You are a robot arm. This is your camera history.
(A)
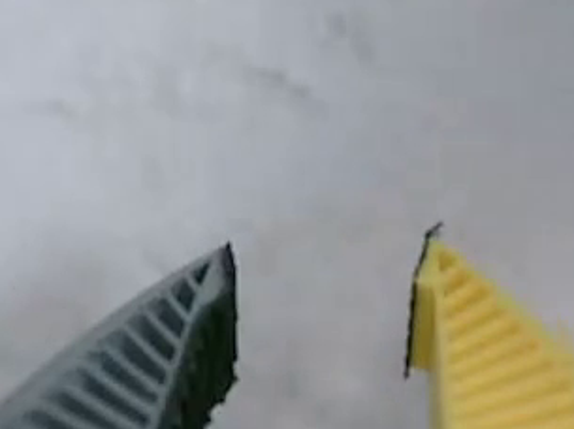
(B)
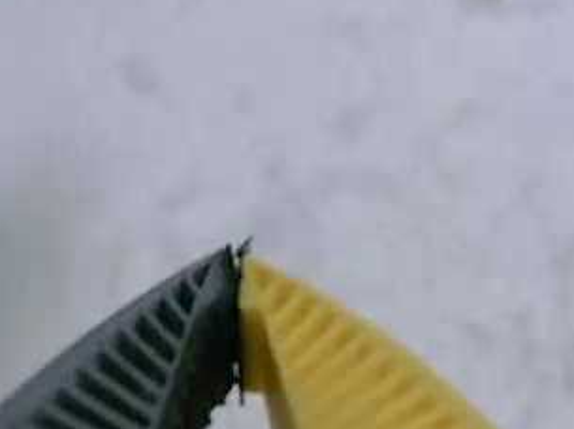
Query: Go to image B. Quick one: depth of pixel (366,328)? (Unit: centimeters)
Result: 11.4 centimeters.
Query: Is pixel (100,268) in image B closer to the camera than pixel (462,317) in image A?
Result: No.
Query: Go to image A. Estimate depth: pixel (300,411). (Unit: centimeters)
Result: 17.5 centimeters.
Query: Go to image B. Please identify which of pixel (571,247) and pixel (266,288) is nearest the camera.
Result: Pixel (266,288).
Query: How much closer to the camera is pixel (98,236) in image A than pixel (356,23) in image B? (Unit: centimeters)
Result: 2.6 centimeters.
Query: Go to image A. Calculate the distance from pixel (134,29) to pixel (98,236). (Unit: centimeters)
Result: 4.2 centimeters.
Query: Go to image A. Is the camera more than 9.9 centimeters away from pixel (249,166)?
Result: Yes.
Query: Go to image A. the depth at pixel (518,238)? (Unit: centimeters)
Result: 16.8 centimeters.
